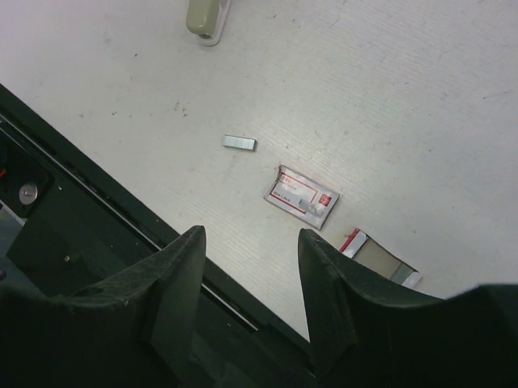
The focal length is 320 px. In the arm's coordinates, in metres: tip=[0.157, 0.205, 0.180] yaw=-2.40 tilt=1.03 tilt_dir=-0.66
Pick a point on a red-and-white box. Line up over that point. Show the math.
Red-and-white box: at (294, 193)
Where the gripper would land: (302, 235)
Error right in the picture ≈ -0.006 m
Error up in the picture ≈ 0.041 m
Picture right, in the arm's axes = (cos(yaw), sin(yaw)) = (cos(-2.40), sin(-2.40)) = (-0.737, -0.675)
Picture up, in the arm's axes = (-sin(yaw), cos(yaw)) = (0.675, -0.737)
Move = error right × picture right + error up × picture up = -0.006 × (-0.737, -0.675) + 0.041 × (0.675, -0.737) = (0.032, -0.026) m
Target = tip + move = (0.157, 0.205) + (0.032, -0.026) = (0.189, 0.179) m
Length of the move = √(0.032² + (-0.026)²) = 0.041 m
Lined up already (within 0.02 m)? 0.041 ≥ 0.02, so no
